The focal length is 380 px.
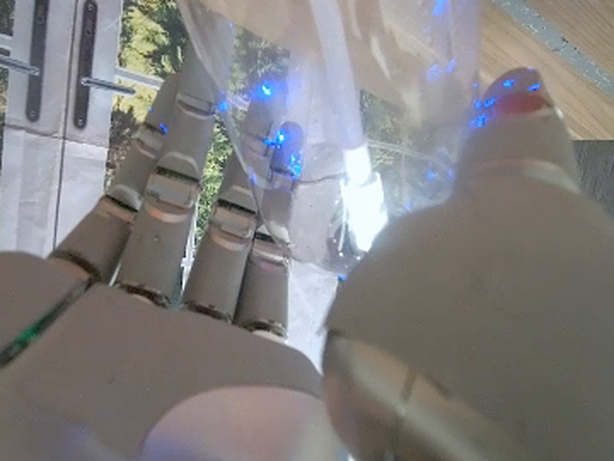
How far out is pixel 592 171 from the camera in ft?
5.671

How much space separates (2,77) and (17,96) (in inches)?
0.80

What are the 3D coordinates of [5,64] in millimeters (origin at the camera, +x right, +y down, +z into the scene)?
(-303, -155, 335)

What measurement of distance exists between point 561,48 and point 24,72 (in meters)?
0.555

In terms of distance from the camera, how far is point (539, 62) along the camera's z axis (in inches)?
18.92

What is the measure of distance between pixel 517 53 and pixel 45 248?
1.839ft

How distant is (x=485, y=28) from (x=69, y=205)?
0.471 m

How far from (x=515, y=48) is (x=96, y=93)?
1.510ft

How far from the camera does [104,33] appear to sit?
1.273 ft

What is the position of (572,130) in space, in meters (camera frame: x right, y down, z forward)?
(0.424, -0.152, 0.714)

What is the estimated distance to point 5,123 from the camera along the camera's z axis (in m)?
0.342

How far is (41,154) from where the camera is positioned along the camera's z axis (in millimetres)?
366

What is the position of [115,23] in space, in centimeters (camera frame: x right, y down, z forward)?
(-21.5, -21.5, 39.3)

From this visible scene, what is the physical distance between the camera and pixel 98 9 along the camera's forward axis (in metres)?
0.380

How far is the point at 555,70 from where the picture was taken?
0.498 m

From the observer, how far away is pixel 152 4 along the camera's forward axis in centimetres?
41.6

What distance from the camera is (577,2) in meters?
0.362

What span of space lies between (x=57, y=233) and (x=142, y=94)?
178 mm
